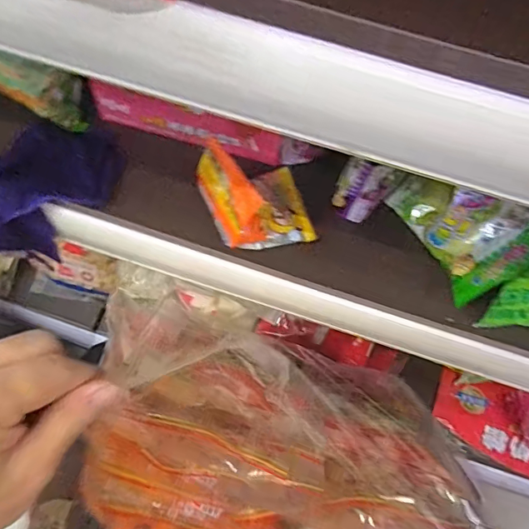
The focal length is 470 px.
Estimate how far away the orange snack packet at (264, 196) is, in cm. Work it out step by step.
Edges: (208, 141), (317, 238)
Physical span ≈ 13.3 cm
Span in the image = √((317 − 208)² + (238 − 141)²) = 146 px
Depth = focal length × physical span ÷ span in the image = 470 × 13.3 ÷ 146 = 42.8 cm
